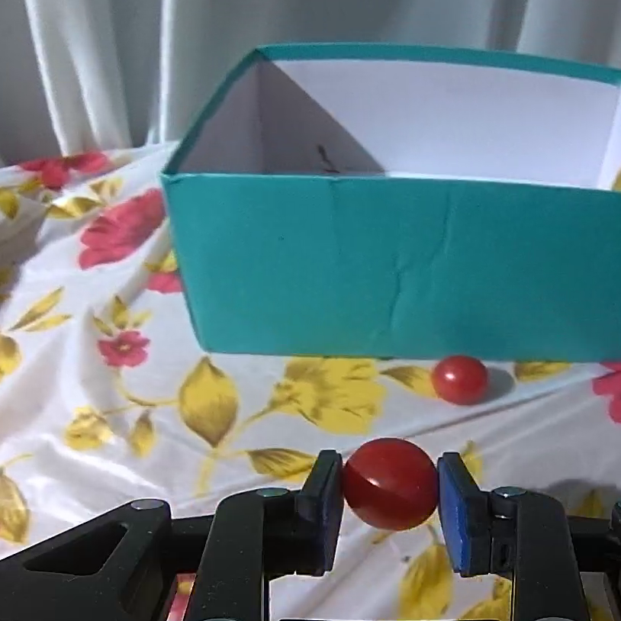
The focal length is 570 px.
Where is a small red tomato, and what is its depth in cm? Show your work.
Location: (390, 493)
Opposite edges: (390, 438), (390, 531)
Span in the image = 531 - 438 = 93 px
True span ≈ 2.4 cm
Distance from the camera = focal length · true span / span in the image = 570 · 2.4 / 93 = 14.7 cm
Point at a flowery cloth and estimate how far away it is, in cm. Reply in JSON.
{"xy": [4, 375], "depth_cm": 28.1}
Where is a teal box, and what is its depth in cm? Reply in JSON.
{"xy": [446, 276], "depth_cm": 26.3}
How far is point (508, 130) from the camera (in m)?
0.419
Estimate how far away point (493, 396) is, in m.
0.287
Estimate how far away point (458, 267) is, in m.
0.258
